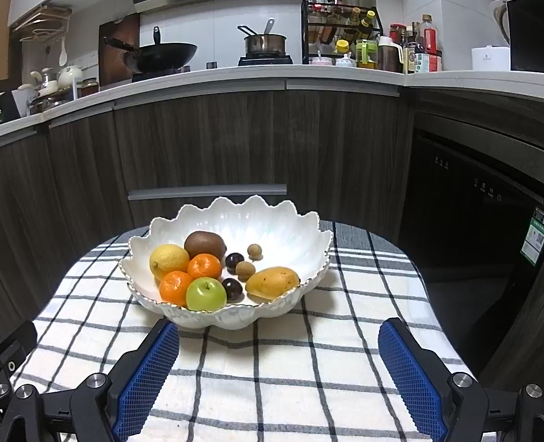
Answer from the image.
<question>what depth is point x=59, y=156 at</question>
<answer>89cm</answer>
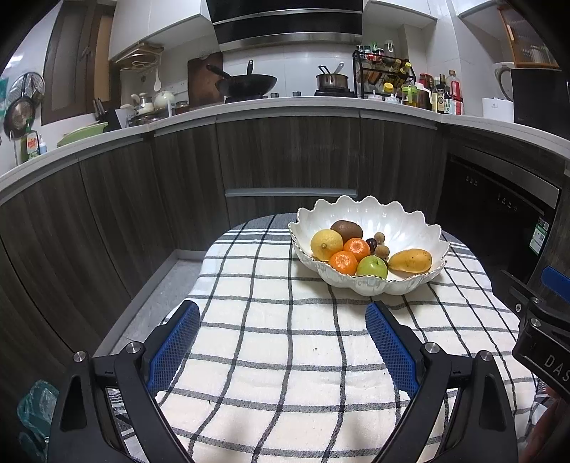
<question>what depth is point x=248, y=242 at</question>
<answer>46cm</answer>
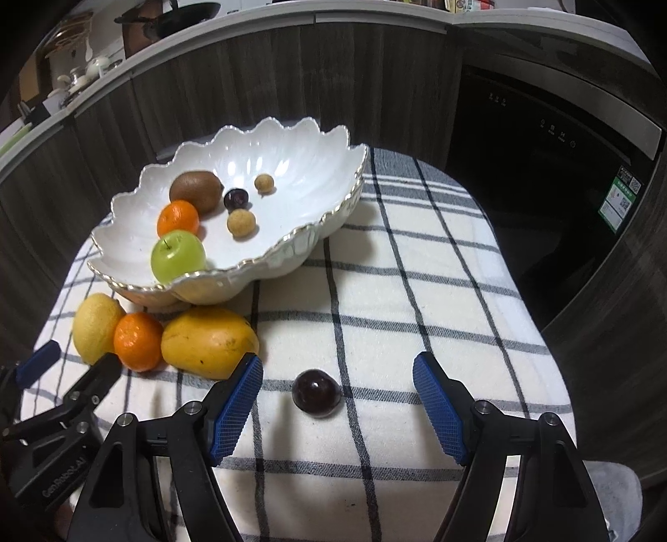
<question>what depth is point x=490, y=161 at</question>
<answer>48cm</answer>
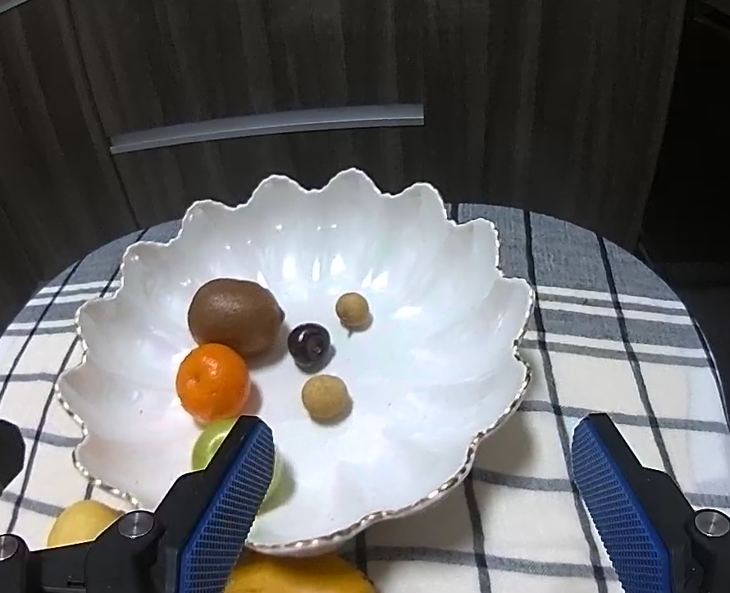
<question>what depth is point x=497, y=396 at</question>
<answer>25cm</answer>
